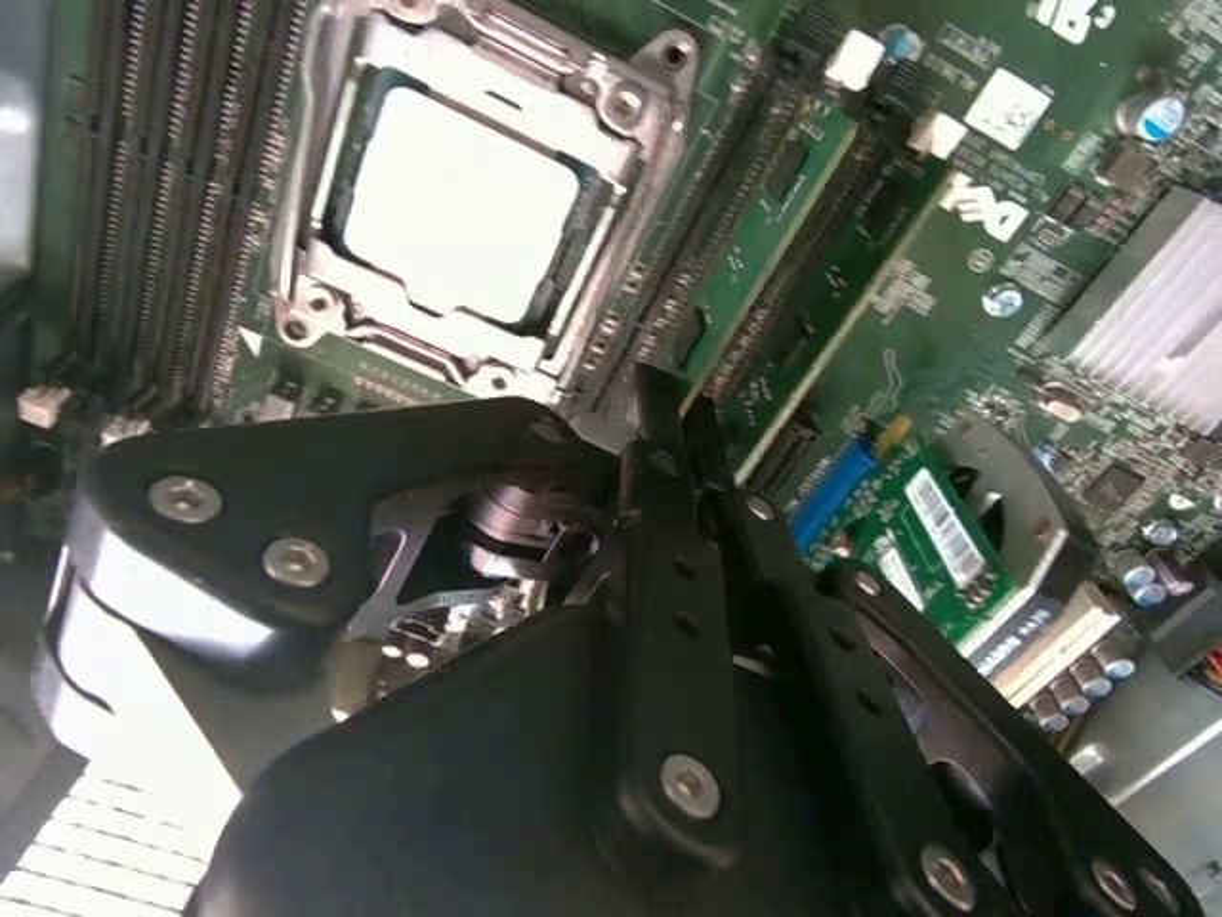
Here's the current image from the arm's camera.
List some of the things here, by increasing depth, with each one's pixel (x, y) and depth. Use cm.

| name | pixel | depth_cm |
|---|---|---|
| cylindrical capacitor | [1152, 117] | 14.7 |
| black memory slot | [228, 50] | 15.4 |
| black memory slot | [107, 48] | 15.4 |
| black memory slot | [871, 149] | 15.8 |
| silver heat sink | [1148, 327] | 16.5 |
| green motherboard | [835, 220] | 16.5 |
| small green circuit board | [907, 520] | 16.5 |
| black memory slot | [260, 161] | 16.6 |
| black memory slot | [170, 249] | 17.7 |
| black memory slot | [126, 266] | 17.9 |
| cylindrical capacitor | [1177, 581] | 20.1 |
| cylindrical capacitor | [1161, 533] | 20.5 |
| cylindrical capacitor | [1131, 568] | 20.6 |
| cylindrical capacitor | [1152, 595] | 20.8 |
| cylindrical capacitor | [1110, 658] | 22.3 |
| cylindrical capacitor | [1089, 677] | 22.7 |
| cylindrical capacitor | [1068, 696] | 23.1 |
| cylindrical capacitor | [1045, 711] | 23.6 |

